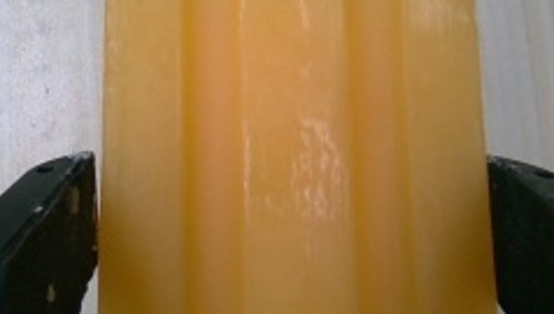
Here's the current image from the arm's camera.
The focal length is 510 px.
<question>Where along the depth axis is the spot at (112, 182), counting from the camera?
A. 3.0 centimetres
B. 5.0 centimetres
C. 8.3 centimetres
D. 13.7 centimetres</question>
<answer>C</answer>
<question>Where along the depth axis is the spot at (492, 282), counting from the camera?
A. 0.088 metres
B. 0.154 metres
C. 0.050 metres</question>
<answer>A</answer>
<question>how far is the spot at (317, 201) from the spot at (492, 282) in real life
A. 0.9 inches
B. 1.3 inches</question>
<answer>B</answer>
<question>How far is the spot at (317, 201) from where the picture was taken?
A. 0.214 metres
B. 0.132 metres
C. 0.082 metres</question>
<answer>C</answer>
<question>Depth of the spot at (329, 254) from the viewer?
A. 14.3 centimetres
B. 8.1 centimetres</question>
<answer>B</answer>
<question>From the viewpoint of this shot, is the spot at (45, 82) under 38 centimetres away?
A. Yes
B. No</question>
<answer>A</answer>
